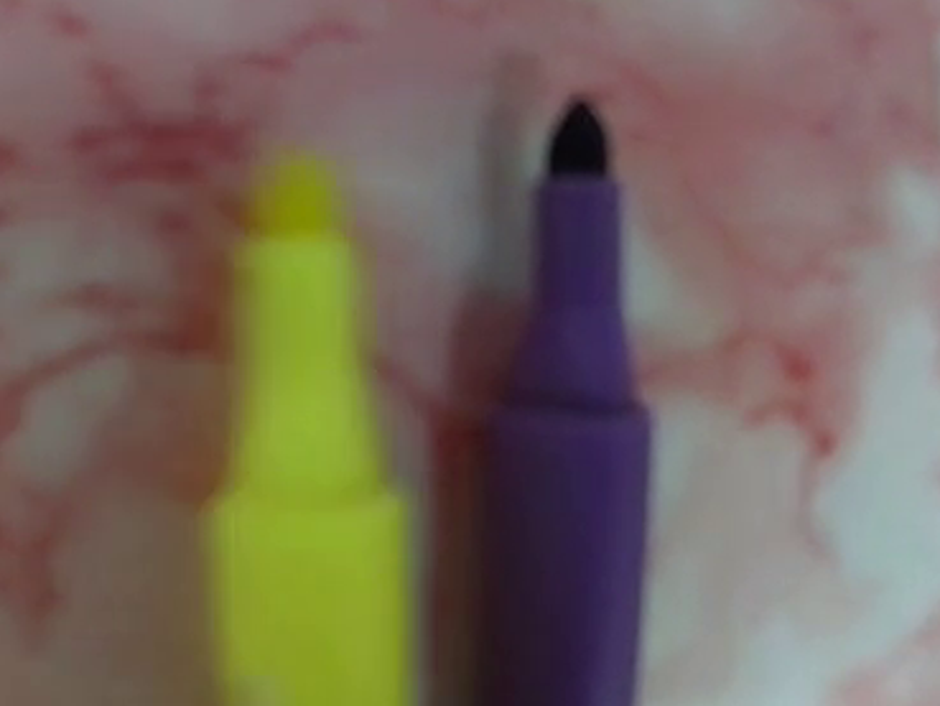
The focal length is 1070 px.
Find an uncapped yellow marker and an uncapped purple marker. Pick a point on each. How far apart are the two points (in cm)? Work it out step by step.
Uncapped yellow marker: pixel (309, 549), depth ≈ 7.6 cm
Uncapped purple marker: pixel (564, 513), depth ≈ 8.6 cm
Difference in the image plane ≈ 2.1 cm
Depth difference = 8.6 − 7.6 = 1.0 cm
Total distance = √(difference in the image plane² + depth difference²) = √(2.1² + 1.0²) = 2.3 cm
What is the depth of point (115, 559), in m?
0.086
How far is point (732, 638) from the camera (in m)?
0.110
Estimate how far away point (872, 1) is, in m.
0.107
